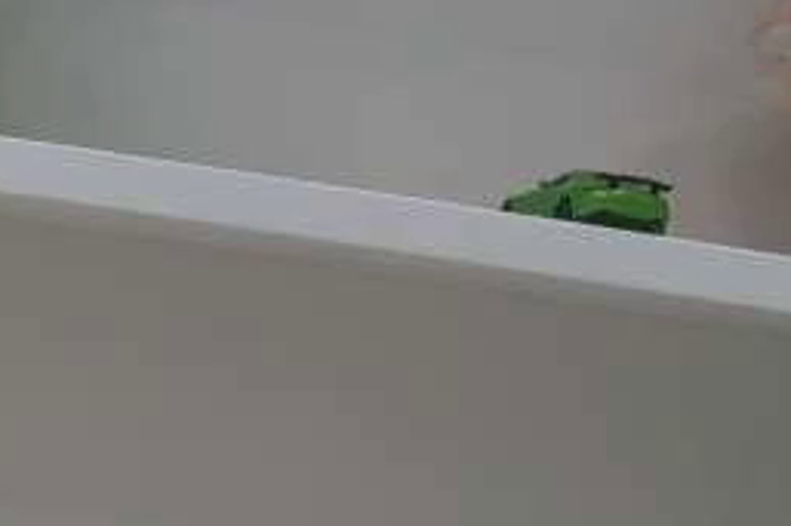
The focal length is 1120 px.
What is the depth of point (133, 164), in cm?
34.6
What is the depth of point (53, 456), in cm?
56.0
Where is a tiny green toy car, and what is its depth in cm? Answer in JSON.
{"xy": [620, 201], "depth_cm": 37.0}
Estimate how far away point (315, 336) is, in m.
0.551
